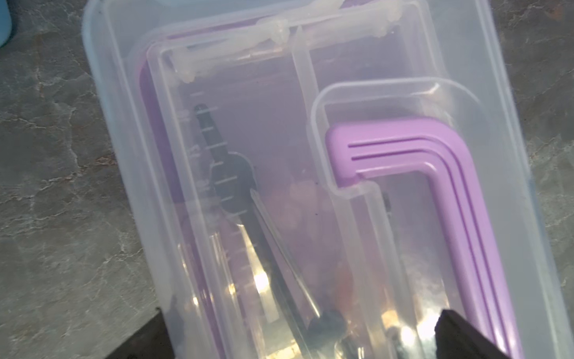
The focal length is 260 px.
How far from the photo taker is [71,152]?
190mm

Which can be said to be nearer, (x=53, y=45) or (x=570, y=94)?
(x=53, y=45)

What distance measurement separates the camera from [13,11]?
18.7cm

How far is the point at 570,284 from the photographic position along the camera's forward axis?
0.814 feet

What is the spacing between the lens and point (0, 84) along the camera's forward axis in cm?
18.5

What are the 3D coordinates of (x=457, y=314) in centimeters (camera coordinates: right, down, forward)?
(5.7, 4.2, 8.6)

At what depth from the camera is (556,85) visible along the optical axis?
0.821 ft

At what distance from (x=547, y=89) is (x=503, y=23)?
0.247ft

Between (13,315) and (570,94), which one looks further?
(570,94)

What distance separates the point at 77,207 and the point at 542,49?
0.425 metres

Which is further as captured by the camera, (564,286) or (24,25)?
(564,286)

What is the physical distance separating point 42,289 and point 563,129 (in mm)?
460

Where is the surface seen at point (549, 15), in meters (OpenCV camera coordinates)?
(0.263, -0.154, 0.251)

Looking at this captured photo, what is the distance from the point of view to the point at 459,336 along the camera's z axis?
0.261 ft

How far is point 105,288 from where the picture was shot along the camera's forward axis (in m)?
0.192

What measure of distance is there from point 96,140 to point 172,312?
4.96 inches

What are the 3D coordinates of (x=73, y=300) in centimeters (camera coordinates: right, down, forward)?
(-14.6, 7.8, 18.9)

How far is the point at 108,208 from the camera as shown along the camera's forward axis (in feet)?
0.632

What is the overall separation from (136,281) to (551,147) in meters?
0.384

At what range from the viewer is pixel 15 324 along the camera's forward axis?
184 mm

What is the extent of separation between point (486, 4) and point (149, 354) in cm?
34.7
